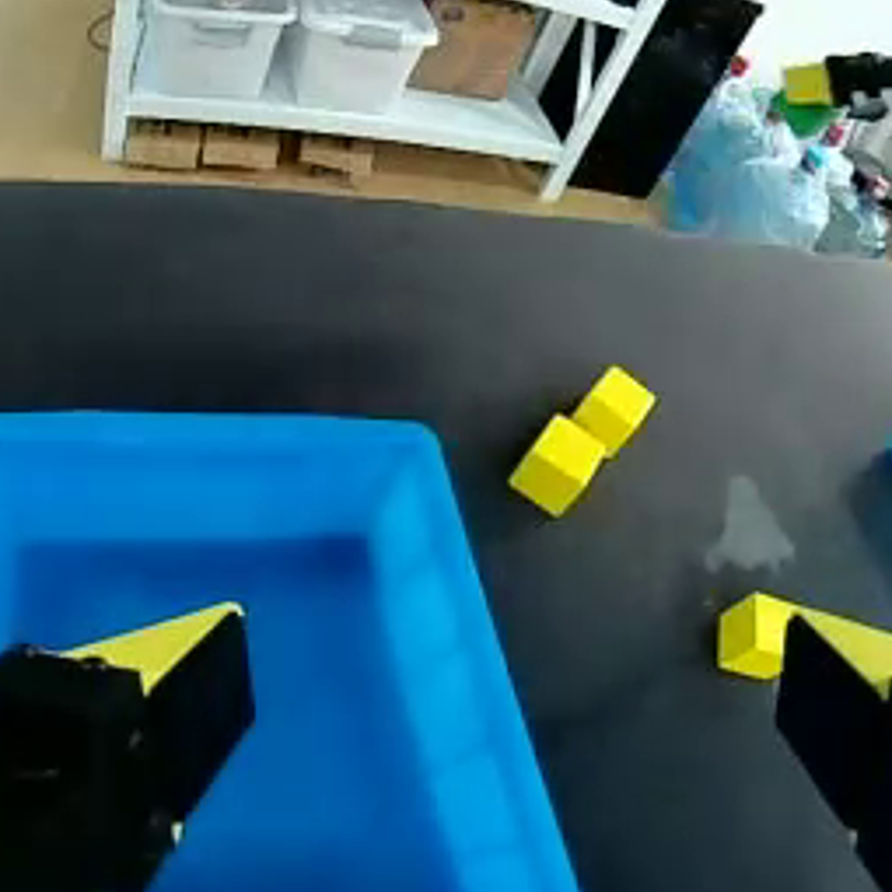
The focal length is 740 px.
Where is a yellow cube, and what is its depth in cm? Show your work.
Position in the image: (561, 459)
Endpoints: (533, 502), (583, 431)
Size in pixels = √((583 - 533)² + (502 - 431)²) = 87 px
Real size ≈ 4.1 cm
Depth = focal length × real size / size in pixels = 740 × 4.1 / 87 = 34.9 cm
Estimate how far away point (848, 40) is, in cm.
245.7
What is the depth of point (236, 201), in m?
0.40
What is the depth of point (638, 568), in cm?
34.6
